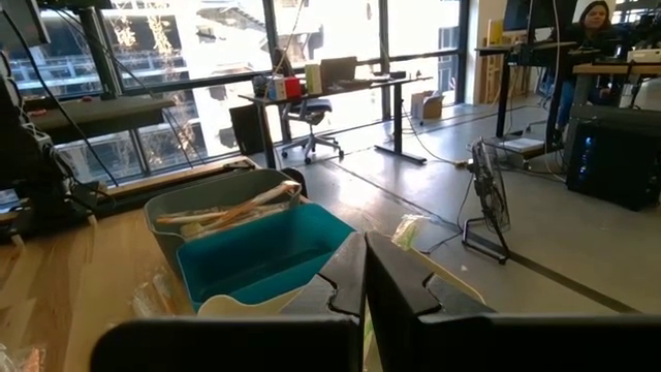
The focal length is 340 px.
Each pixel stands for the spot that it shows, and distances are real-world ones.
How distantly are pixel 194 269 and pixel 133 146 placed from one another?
11.501 feet

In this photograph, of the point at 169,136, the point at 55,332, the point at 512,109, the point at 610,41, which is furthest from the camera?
the point at 512,109

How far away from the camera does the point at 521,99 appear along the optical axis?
4261 mm

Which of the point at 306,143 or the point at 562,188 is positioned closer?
the point at 562,188

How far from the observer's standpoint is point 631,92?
101.63 inches

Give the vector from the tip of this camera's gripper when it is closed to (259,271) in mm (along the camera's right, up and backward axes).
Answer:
(-111, -93, -324)

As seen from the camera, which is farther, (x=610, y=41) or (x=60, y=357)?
(x=610, y=41)

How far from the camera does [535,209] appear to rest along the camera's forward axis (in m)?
2.204

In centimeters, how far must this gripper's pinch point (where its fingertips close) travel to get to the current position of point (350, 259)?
2.8

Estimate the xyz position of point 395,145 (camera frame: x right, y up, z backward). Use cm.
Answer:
(58.7, 40.8, -340.3)

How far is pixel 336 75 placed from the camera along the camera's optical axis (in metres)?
2.597

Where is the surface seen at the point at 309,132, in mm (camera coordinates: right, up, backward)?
(-314, 593, -3782)

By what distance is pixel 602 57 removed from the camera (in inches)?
96.29

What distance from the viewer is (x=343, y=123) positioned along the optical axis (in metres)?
4.160

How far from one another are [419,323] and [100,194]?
2.608ft

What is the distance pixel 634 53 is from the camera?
2.186m

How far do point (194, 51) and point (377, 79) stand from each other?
1.870 meters

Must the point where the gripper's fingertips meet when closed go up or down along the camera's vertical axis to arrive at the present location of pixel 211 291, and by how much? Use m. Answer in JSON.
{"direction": "down", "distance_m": 0.111}

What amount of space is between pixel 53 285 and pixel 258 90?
223.7 cm

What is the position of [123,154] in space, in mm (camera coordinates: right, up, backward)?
(-2128, 307, -3303)

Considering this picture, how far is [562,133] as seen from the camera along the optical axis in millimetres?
2801

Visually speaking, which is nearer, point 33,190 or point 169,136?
point 33,190

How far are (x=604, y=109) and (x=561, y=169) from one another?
21.97 inches

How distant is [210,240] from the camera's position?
40.2cm

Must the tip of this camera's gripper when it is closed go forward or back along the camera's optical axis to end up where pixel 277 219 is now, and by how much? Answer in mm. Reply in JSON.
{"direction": "forward", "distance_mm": 335}

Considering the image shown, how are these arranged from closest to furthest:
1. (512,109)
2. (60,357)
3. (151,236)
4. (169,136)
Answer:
(60,357) < (151,236) < (169,136) < (512,109)

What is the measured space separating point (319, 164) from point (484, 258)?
1947 mm
